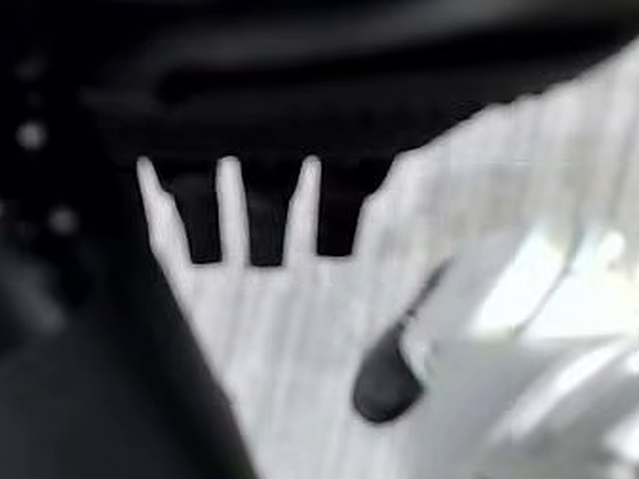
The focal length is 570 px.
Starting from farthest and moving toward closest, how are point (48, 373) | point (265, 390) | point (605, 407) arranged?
1. point (265, 390)
2. point (605, 407)
3. point (48, 373)

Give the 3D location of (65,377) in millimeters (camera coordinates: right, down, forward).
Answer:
(-24, 13, 51)

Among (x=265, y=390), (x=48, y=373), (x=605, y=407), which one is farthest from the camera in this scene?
(x=265, y=390)

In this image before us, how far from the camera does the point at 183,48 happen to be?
2.04 inches

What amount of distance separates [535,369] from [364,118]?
135 millimetres

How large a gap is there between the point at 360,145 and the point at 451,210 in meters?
0.523

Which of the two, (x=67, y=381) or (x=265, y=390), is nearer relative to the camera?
(x=67, y=381)

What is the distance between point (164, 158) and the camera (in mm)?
70

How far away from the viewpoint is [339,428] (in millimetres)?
620

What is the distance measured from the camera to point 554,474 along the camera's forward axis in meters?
0.145

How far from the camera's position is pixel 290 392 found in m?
0.635

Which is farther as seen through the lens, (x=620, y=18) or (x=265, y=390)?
(x=265, y=390)

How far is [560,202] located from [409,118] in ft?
1.744

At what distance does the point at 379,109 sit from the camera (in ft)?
0.218

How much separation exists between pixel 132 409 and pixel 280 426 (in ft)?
2.032

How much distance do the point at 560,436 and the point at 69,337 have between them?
0.136 meters

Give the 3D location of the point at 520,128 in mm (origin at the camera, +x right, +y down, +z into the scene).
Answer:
(186, -103, 565)

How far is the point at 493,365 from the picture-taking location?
19.7cm

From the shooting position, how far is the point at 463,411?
192mm

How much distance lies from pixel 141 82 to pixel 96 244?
1.6 cm

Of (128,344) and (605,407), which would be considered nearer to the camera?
(128,344)

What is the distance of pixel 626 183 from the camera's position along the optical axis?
21.40 inches

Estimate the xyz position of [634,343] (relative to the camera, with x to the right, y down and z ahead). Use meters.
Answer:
(0.086, 0.029, 0.166)
